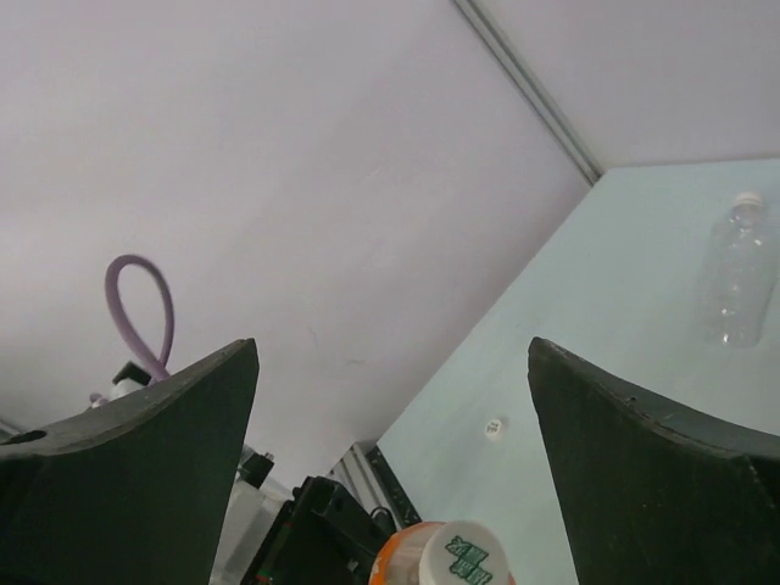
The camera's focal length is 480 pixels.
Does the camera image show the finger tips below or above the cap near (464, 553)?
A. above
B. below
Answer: A. above
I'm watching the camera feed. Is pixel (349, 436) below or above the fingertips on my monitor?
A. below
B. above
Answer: A. below
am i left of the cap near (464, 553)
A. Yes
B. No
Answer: A. Yes
